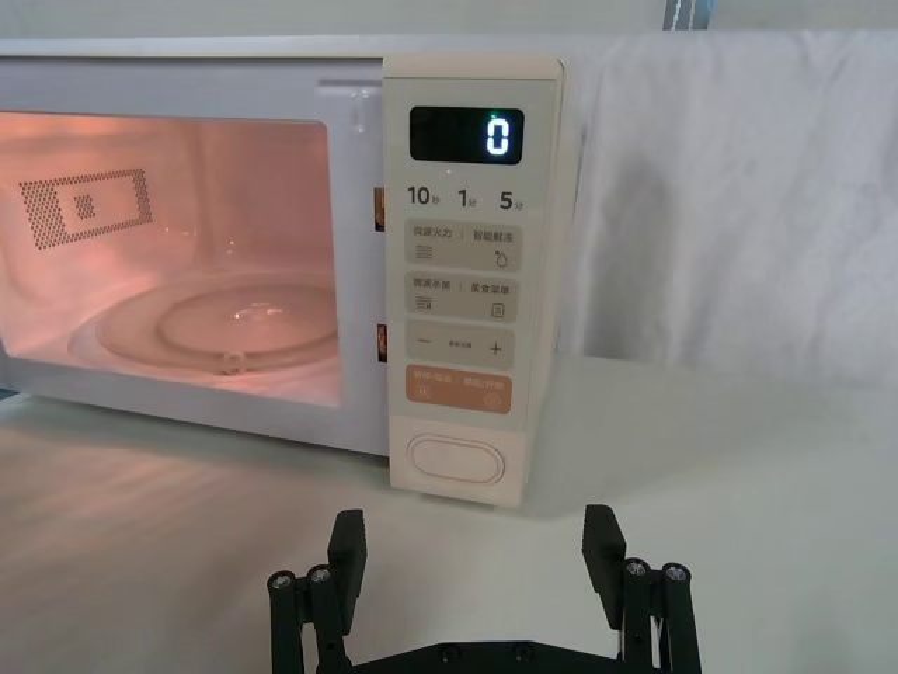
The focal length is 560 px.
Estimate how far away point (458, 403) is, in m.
0.304
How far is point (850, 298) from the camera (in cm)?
55.9
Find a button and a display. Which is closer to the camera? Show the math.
Button: pixel (455, 461), depth ≈ 32.0 cm
Display: pixel (466, 135), depth ≈ 24.9 cm
Comparison: 24.9 < 32.0
Closer: display
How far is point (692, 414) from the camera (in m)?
0.456
